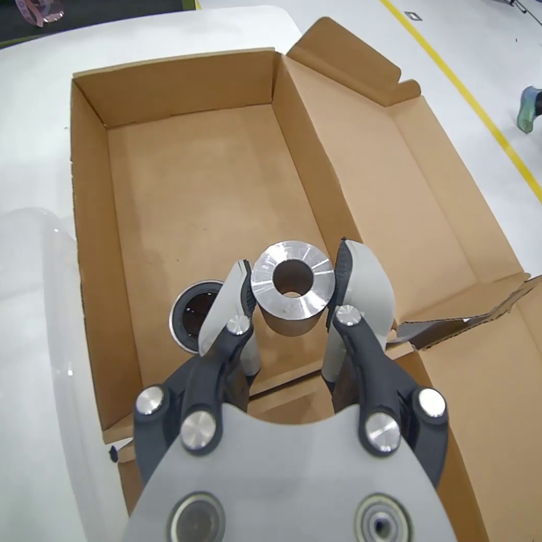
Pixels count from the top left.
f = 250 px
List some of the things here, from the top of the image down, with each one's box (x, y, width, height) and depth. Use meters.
brown cardboard box: [71, 19, 454, 421]; 0.273 m
black metal ring: [169, 280, 54, 74]; 0.158 m

